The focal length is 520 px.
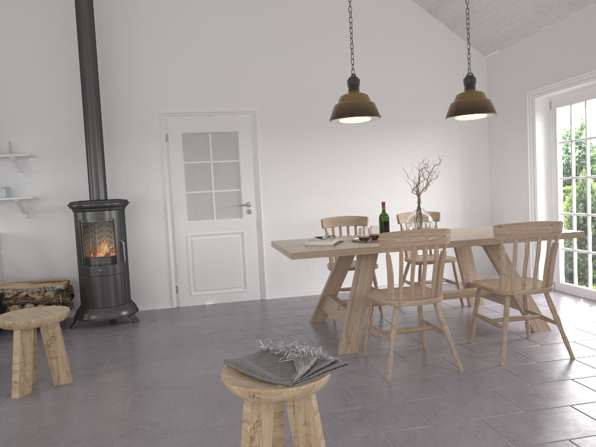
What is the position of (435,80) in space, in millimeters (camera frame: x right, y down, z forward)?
(1584, -1651, 5963)

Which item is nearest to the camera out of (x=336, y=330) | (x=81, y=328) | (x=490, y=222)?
(x=336, y=330)

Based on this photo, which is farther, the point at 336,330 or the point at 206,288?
the point at 206,288

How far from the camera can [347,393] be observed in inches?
116

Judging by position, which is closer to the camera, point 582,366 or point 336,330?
point 582,366

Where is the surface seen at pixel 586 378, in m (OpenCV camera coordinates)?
(1.67, 0.90, 2.99)

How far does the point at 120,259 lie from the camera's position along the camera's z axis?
4.90 m

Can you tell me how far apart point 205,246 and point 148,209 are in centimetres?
72

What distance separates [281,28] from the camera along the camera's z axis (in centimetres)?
560

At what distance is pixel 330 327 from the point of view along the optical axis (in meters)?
4.40

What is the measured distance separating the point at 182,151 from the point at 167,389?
2.96m

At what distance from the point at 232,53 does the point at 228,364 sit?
4.21m

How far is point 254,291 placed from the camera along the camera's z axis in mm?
5689

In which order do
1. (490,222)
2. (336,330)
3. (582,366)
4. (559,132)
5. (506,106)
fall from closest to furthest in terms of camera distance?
(582,366), (336,330), (559,132), (506,106), (490,222)

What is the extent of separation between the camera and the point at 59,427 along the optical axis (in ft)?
8.84

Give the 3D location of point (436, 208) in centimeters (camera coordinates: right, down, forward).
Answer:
(162, -17, 604)

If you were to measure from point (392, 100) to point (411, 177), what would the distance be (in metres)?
0.90

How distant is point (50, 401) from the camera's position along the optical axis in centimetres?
305

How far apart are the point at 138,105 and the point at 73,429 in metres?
3.57

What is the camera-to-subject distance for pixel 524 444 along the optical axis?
2274 millimetres

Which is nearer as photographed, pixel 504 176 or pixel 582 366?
pixel 582 366

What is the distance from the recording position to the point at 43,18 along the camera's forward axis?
5148 millimetres

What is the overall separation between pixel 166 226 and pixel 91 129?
1.23 m
